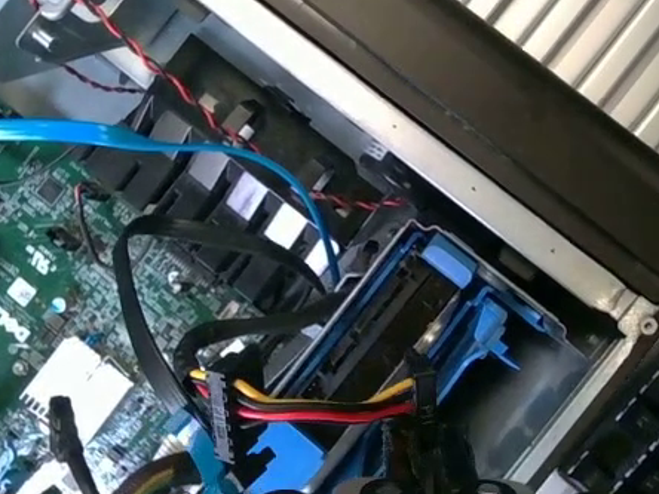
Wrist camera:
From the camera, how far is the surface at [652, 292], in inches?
It's roughly 6.1 in from the lens.

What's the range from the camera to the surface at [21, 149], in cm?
Roughly 33.8 cm from the viewpoint.

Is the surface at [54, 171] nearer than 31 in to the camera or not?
yes

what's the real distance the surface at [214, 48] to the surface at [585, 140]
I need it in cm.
I get 15.2 cm.

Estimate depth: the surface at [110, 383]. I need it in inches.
The camera is 13.0 in from the surface at [110, 383].

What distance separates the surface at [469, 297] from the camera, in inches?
Looks like 7.9 in.

